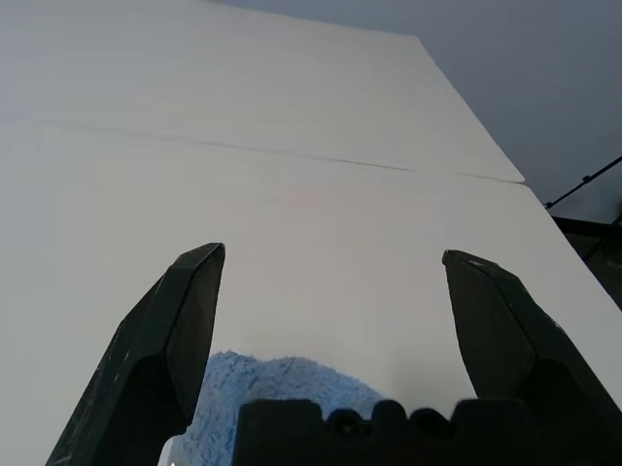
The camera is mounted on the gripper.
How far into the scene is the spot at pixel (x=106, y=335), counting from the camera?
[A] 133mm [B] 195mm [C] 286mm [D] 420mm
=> B
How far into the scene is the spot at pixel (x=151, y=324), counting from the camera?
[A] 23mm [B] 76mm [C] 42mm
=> B
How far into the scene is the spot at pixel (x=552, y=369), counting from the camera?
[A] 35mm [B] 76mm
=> B
